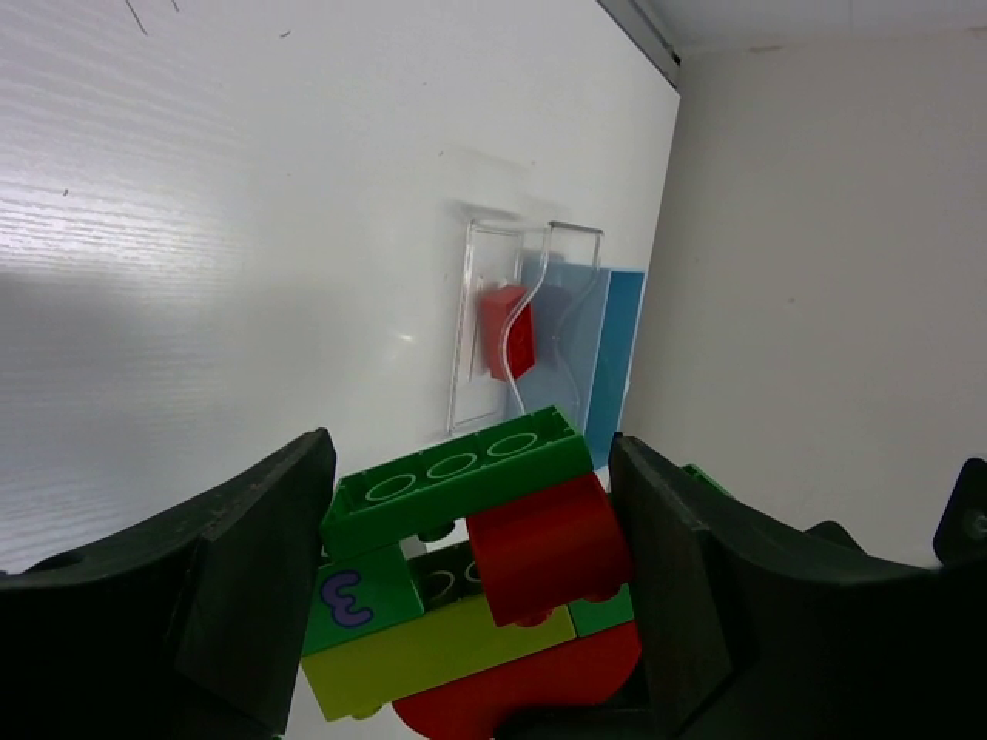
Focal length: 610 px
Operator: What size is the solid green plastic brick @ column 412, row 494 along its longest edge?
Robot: around 60 mm
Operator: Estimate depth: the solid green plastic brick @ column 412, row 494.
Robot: around 132 mm
